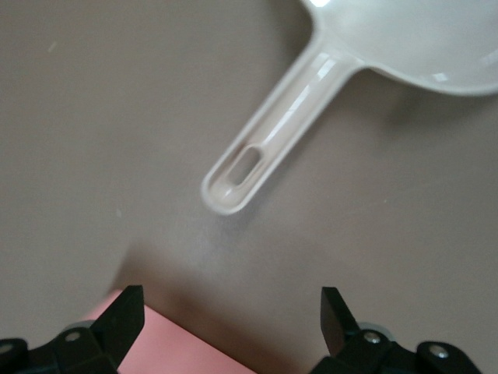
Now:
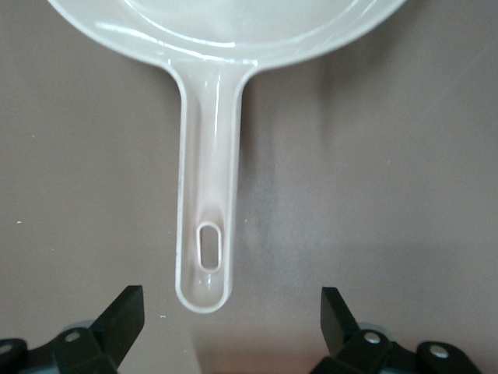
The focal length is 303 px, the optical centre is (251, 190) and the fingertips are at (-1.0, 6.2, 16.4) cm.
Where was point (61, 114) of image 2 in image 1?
out of view
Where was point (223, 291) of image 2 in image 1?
[240, 203]
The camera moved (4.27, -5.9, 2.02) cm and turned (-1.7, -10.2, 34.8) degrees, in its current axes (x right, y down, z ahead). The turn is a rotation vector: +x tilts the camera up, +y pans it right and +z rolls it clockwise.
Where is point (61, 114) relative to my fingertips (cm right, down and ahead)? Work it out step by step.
In image 1: out of view, so can't triangulate
Depth by eye ≈ 23.8 cm
Right of the camera ≈ -15.2 cm
Down from the camera ≈ -6.0 cm
From the fingertips = (right, down, depth) - fingertips = (-15.2, -6.0, 23.8) - (-1.0, 6.2, 16.4) = (-14.2, -12.2, 7.4) cm
If I closed now, would that point be between the fingertips? no
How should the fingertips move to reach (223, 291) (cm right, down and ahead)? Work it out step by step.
In image 1: (240, 203)
Lens distortion: small
Corrected for the turn = (240, 203) rotated by (1.7, 10.2, -34.8) degrees = (298, 183)
Disparity in y = 183 - 291 = -108 px
Pixels from centre = 183 - 190 = -7 px
Depth = (focal length * move down - pixels from centre * move ahead) / disparity = (303 * (-5.9) - (-7) * 2.02) / (-108) = (-1787.7 - (-14.14)) / (-108) = -1773.56 / (-108) = 16.4 cm
Right of the camera = (x - centre x) * depth / focal length = (223 - 251) * 16.4 / 303 = -1.5 cm
Down from the camera = (y - centre y) * depth / focal length = (291 - 190) * 16.4 / 303 = 5.5 cm
From the fingertips = (right, down, depth) - fingertips = (-1.5, 5.5, 16.4) - (-1.0, 6.2, 16.4) = (-0.5, -0.7, 0.0) cm
If I closed now, would that point be between the fingertips? yes
